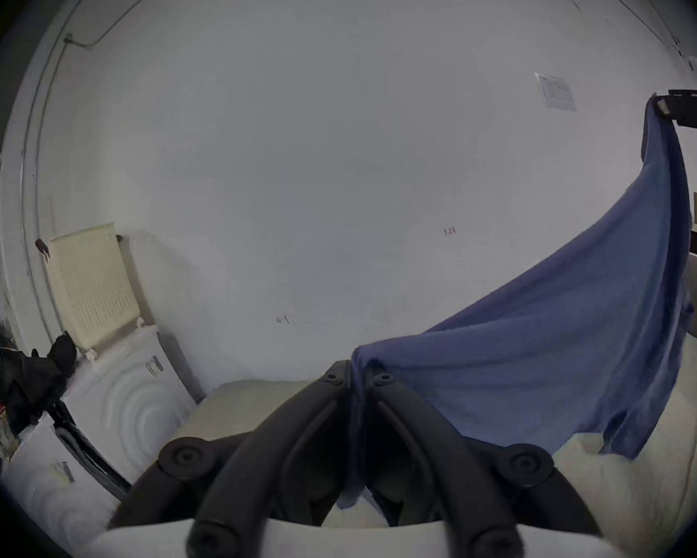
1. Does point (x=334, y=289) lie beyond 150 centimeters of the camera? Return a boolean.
False
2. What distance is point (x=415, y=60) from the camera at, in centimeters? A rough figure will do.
About 54 centimeters
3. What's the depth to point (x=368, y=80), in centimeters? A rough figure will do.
About 58 centimeters
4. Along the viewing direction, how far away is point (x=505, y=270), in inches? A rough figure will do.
About 29 inches
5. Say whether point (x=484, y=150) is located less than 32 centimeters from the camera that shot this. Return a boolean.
False
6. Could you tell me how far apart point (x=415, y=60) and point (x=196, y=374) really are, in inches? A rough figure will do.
About 65 inches
